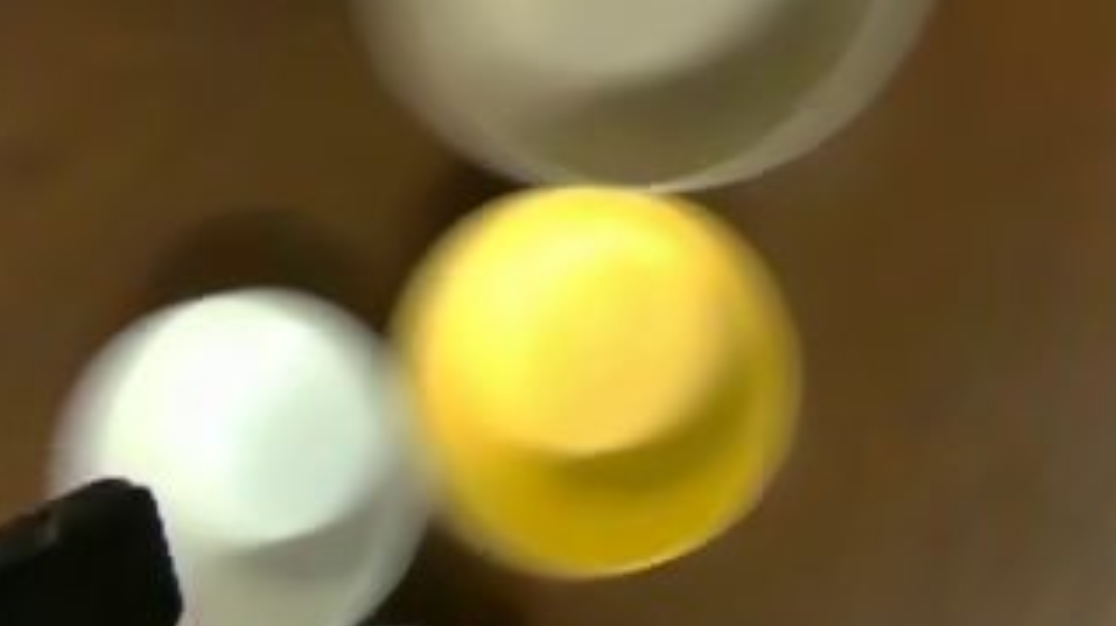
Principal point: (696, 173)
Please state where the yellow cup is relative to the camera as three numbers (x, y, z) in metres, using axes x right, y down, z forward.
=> (-0.036, 0.054, 0.391)
